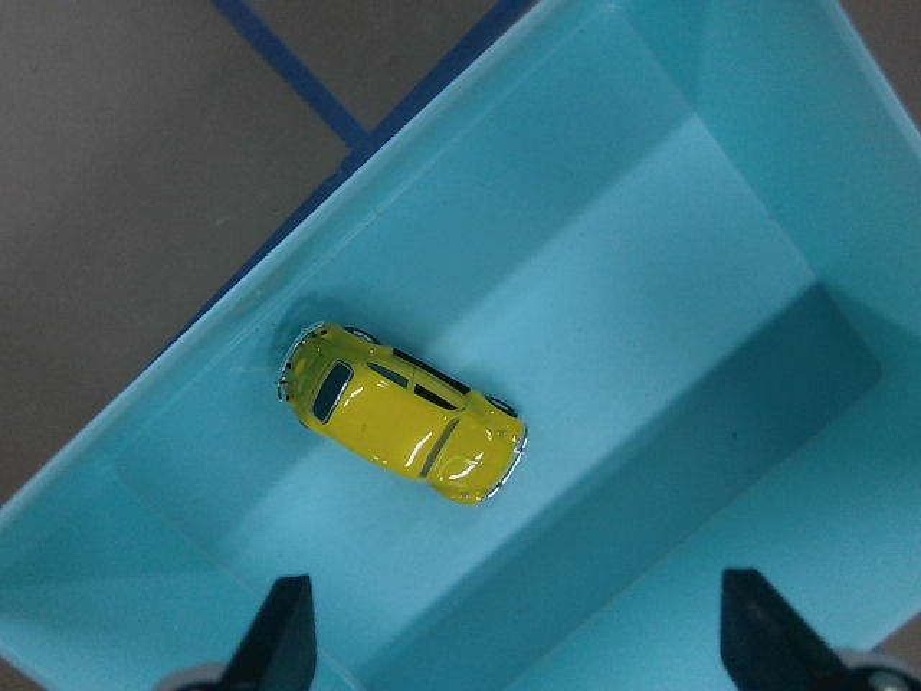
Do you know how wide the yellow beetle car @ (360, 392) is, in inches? That'd be about 1.9 in.
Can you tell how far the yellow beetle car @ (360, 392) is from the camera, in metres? Estimated at 0.271 m.
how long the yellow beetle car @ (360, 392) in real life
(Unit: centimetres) close to 11.2 cm
